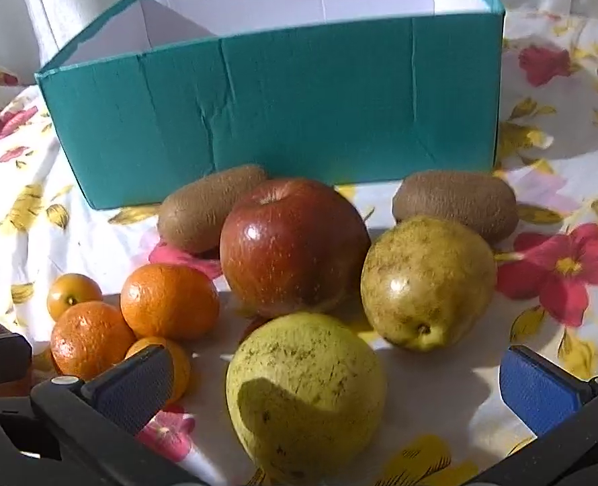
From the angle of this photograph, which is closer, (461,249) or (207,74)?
(461,249)

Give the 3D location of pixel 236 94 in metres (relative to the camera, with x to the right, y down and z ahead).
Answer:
(-0.035, -0.082, 0.269)

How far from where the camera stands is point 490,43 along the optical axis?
24.1cm

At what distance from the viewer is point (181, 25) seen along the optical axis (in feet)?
1.431

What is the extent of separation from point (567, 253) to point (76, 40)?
352 mm

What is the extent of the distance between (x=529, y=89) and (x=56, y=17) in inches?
20.41

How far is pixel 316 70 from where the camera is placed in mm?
257

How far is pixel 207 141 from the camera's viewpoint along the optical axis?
29.1 cm

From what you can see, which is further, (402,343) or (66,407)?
(402,343)

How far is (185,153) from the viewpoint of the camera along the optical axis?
0.298m

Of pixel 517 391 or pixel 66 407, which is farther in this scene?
pixel 517 391

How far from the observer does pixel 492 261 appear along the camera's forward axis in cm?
19.9

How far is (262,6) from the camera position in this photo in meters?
0.423

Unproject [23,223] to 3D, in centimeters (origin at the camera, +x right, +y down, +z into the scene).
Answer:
(-20.7, -1.3, 33.5)

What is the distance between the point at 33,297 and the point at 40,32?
438 mm

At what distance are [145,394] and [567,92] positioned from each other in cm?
39.9

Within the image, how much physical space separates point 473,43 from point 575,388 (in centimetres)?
20.8

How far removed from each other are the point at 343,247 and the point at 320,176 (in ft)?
0.334

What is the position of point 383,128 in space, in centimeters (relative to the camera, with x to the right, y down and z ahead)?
(4.8, -6.6, 28.1)

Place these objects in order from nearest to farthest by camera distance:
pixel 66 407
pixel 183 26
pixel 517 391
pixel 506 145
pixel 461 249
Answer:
1. pixel 66 407
2. pixel 517 391
3. pixel 461 249
4. pixel 506 145
5. pixel 183 26

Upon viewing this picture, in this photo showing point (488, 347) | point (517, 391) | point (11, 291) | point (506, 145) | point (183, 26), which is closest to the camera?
point (517, 391)

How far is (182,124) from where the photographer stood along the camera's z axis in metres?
0.284

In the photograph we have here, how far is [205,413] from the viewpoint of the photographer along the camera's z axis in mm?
209
